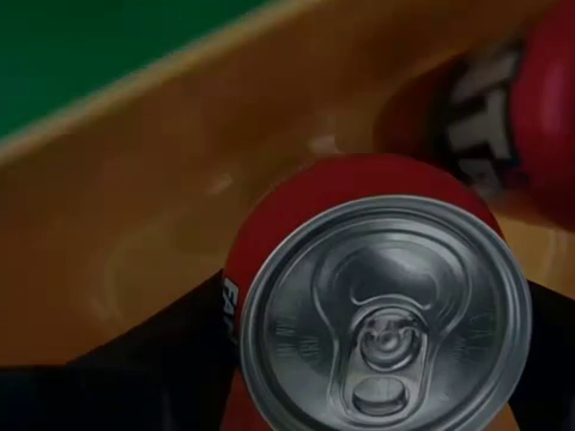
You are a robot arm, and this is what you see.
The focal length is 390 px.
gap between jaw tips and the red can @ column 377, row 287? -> 3.6 cm
